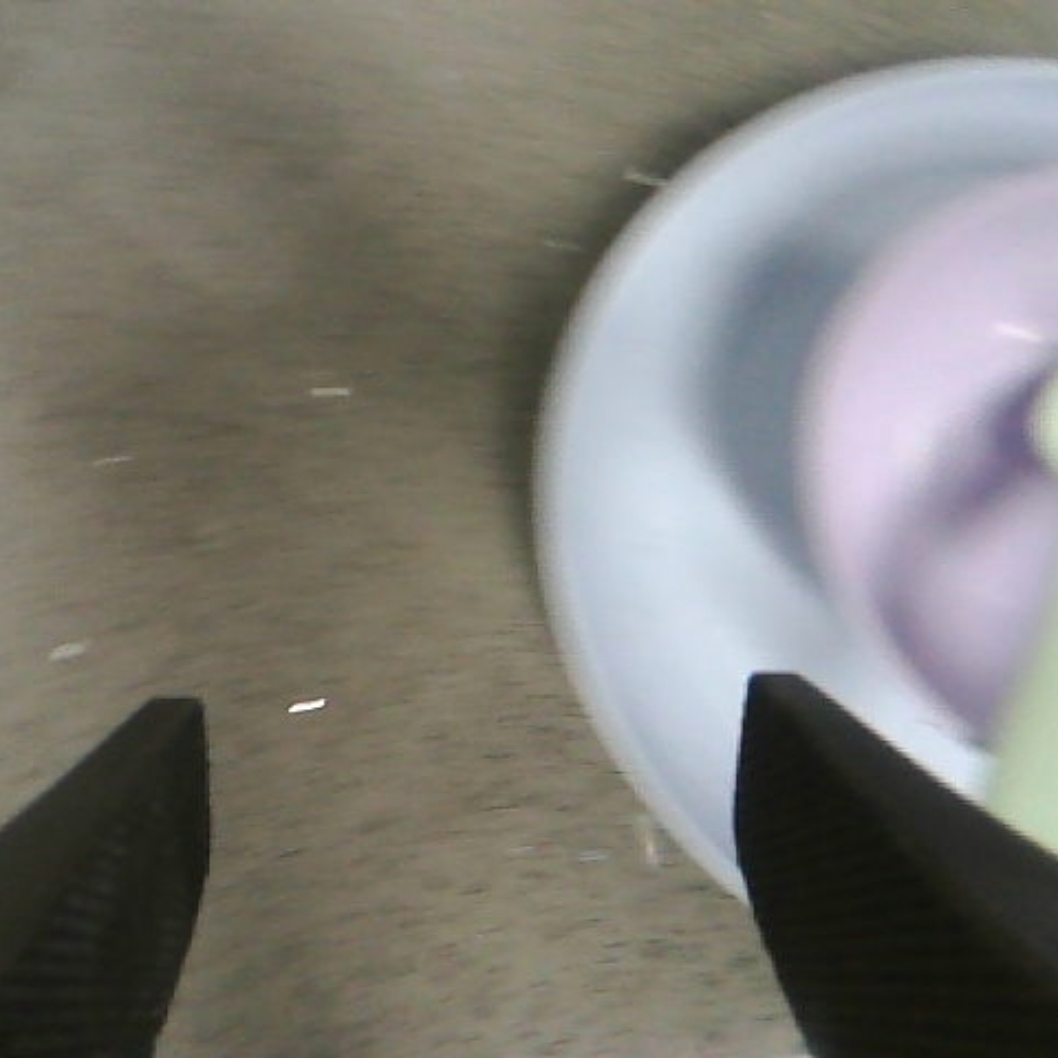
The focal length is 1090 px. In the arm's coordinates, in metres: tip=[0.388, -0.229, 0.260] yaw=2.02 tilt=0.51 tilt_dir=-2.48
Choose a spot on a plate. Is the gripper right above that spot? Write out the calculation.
Plate: at (679, 578)
Spot straight below the gripper: (535, 672)
Gap right in the picture ≈ 0.038 m
Gap up in the picture ≈ 0.025 m
Picture right, in the arm's axes = (cos(yaw), sin(yaw)) = (cos(2.02), sin(2.02)) = (-0.434, 0.901)
Picture up, in the arm's axes = (-sin(yaw), cos(yaw)) = (-0.901, -0.434)
Move = gap right * picture right + gap up * picture up = 0.038 * (-0.434, 0.901) + 0.025 * (-0.901, -0.434) = (-0.039, 0.023) m
Target = tip + move = (0.388, -0.229) + (-0.039, 0.023) = (0.349, -0.206) m
Distance to move = sqrt((-0.039)^2 + 0.023^2) = 0.045 m
Lined up (within 0.02 m)? 0.045 >= 0.02, so no
